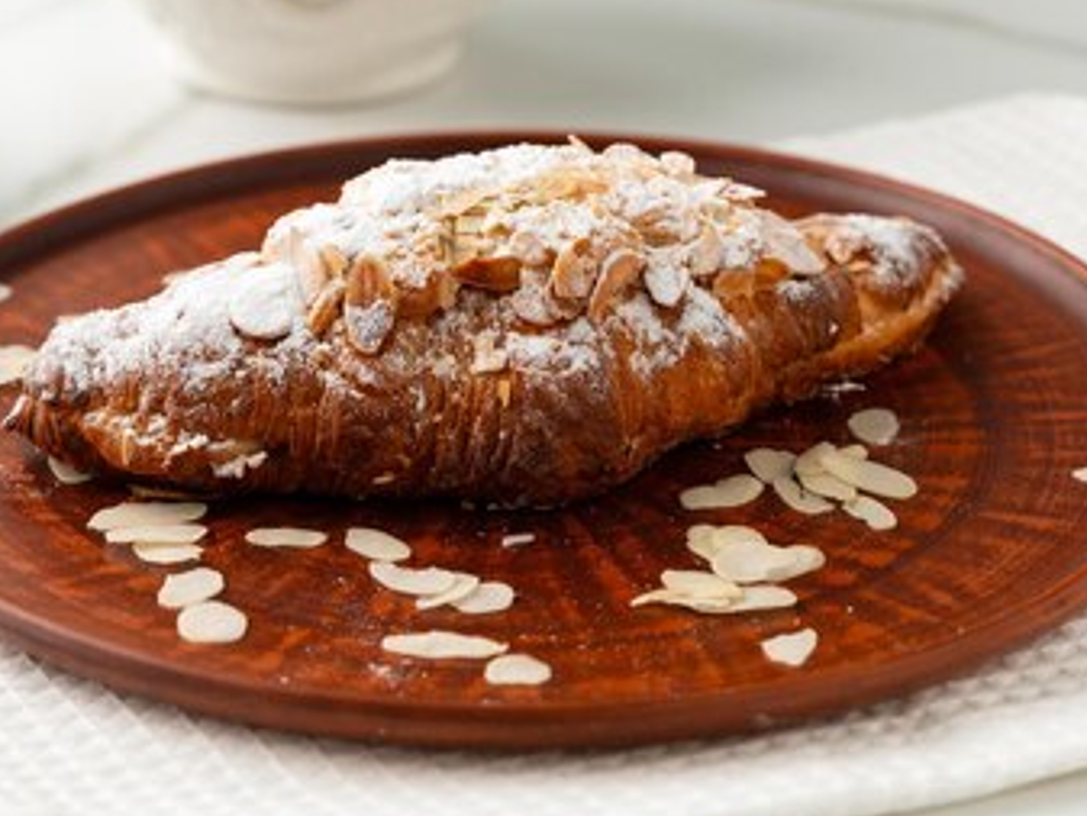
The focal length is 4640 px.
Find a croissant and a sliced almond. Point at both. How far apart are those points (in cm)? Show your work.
Croissant: pixel (485, 330), depth ≈ 89.4 cm
Sliced almond: pixel (443, 646), depth ≈ 83.9 cm
Offset in the image plane ≈ 5.6 cm
Depth offset = 89.4 − 83.9 = 5.5 cm
Distance = √(offset in the image plane² + depth offset²) = √(5.6² + 5.5²) = 7.8 cm
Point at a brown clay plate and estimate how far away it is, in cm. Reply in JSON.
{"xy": [591, 559], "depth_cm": 87.2}
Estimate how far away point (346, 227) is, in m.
0.91
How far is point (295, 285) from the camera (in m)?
0.90
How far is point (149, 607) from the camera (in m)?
0.86
